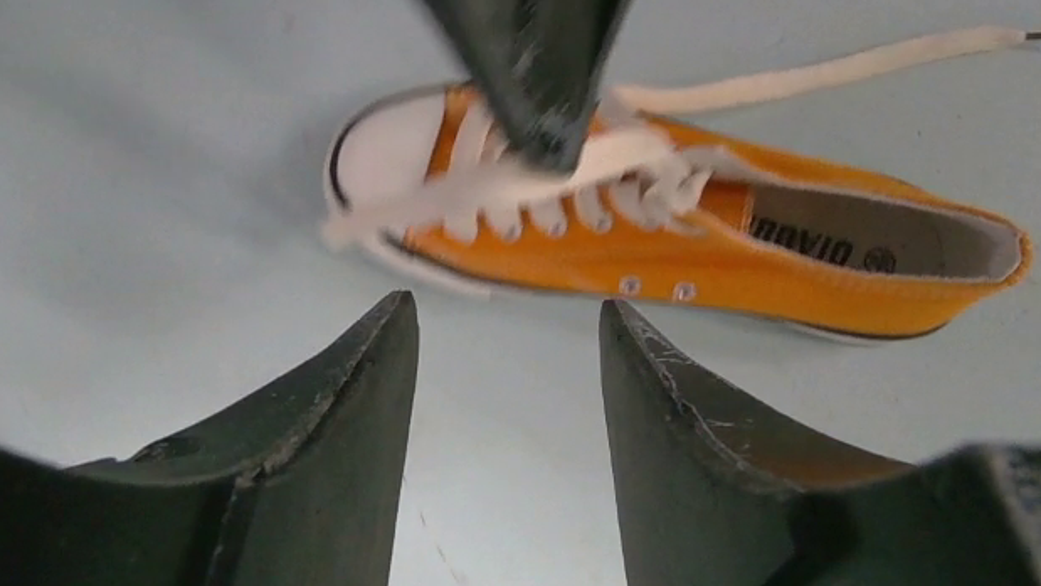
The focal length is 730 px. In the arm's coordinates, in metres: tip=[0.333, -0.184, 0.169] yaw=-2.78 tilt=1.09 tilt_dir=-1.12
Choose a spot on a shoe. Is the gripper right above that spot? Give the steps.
Shoe: pixel (693, 218)
Where the gripper would land: (566, 342)
Gap right in the image ≈ 0.049 m
Gap up in the image ≈ 0.038 m
Image right, in the arm's axes = (cos(yaw), sin(yaw)) = (cos(-2.78), sin(-2.78)) = (-0.935, -0.354)
Image up, in the arm's axes = (-sin(yaw), cos(yaw)) = (0.354, -0.935)
Move = gap right × image right + gap up × image up = 0.049 × (-0.935, -0.354) + 0.038 × (0.354, -0.935) = (-0.032, -0.053) m
New position = tip + move = (0.333, -0.184) + (-0.032, -0.053) = (0.301, -0.237) m
Distance to move = √((-0.032)² + (-0.053)²) = 0.062 m
Lined up (within 0.02 m)? 0.062 ≥ 0.02, so no
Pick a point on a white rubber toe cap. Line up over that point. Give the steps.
White rubber toe cap: pixel (385, 142)
Where the gripper would land: (566, 342)
Gap right in the image ≈ -0.065 m
Gap up in the image ≈ 0.076 m
Image right, in the arm's axes = (cos(yaw), sin(yaw)) = (cos(-2.78), sin(-2.78)) = (-0.935, -0.354)
Image up, in the arm's axes = (-sin(yaw), cos(yaw)) = (0.354, -0.935)
Move = gap right × image right + gap up × image up = -0.065 × (-0.935, -0.354) + 0.076 × (0.354, -0.935) = (0.088, -0.048) m
New position = tip + move = (0.333, -0.184) + (0.088, -0.048) = (0.421, -0.232) m
Distance to move = √(0.088² + (-0.048)²) = 0.100 m
Lined up to begin with (within 0.02 m)? 0.100 ≥ 0.02, so no
